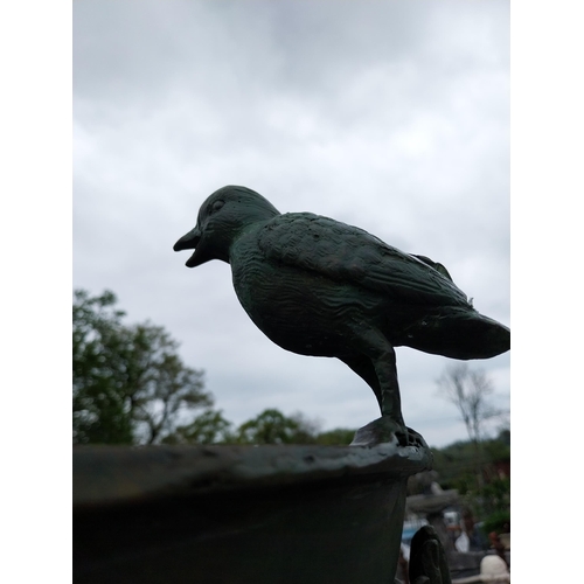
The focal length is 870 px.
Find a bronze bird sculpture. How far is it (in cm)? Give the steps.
Position in the image: (340, 293)
Endpoints: (197, 219), (492, 356)
Apparent span = sqrt((492 - 197)^2 + (356 - 219)^2) = 325 px
Real span ≈ 20.0 cm
Depth = focal length * real span / apparent span = 870 * 20.0 / 325 = 53.5 cm
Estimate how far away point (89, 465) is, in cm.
34.6
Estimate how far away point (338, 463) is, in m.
0.416
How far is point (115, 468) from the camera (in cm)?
34.9
